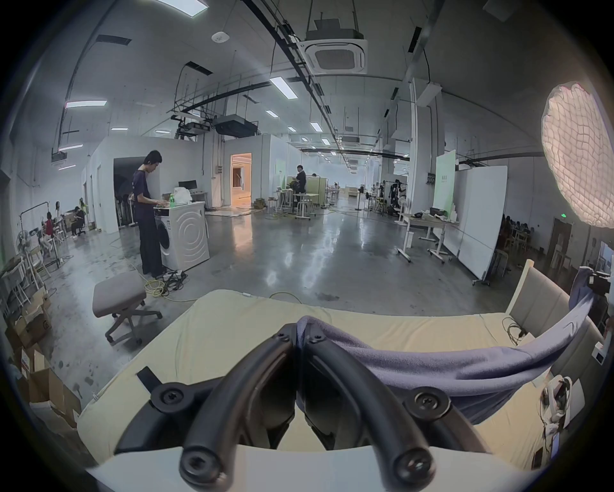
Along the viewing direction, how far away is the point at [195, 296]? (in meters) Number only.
1.583
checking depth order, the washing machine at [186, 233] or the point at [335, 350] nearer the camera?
point at [335, 350]
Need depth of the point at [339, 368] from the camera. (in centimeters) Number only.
6.2
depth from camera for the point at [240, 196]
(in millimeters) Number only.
7115
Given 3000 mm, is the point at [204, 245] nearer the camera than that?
Yes
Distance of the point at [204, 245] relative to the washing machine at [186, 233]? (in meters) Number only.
0.369
